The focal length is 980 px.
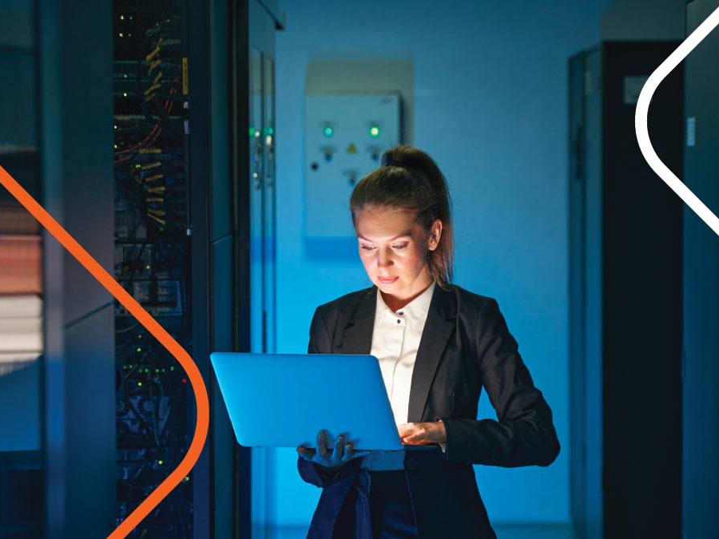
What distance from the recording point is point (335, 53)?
497cm

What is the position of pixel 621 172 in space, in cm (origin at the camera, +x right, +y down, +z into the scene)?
(115, -43, 433)

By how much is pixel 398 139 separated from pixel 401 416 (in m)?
3.02

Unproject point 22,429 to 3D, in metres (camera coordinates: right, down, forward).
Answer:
(-0.47, 0.22, 1.37)

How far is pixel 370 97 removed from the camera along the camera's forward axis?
4.87 meters

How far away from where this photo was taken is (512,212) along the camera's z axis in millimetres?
4978

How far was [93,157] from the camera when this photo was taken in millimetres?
1693

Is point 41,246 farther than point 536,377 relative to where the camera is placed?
No

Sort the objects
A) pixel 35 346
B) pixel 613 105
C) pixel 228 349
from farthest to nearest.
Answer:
pixel 613 105
pixel 228 349
pixel 35 346

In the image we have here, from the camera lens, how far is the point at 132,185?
10.1ft

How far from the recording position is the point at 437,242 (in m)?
2.16

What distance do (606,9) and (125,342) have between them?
311cm

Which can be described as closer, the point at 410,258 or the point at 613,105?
the point at 410,258

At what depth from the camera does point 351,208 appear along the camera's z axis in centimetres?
210

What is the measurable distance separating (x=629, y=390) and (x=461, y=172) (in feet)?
4.46

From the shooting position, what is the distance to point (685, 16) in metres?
3.60

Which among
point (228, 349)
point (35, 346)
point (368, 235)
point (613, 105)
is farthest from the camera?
point (613, 105)

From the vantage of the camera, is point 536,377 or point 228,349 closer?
point 228,349

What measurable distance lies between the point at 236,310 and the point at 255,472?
691 millimetres

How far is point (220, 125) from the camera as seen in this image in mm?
3099

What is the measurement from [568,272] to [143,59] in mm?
2692

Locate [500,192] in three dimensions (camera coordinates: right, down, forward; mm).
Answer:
(714, -388, 4974)

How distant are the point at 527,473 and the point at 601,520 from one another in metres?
0.67
